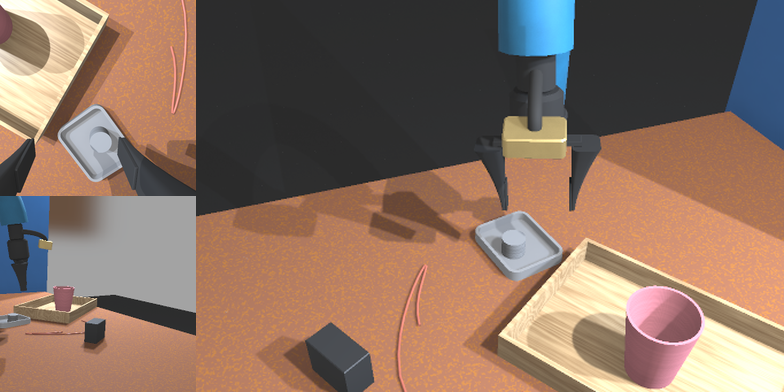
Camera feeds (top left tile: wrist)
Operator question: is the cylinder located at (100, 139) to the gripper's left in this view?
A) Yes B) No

B) No

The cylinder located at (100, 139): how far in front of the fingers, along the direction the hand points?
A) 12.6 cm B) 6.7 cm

B) 6.7 cm

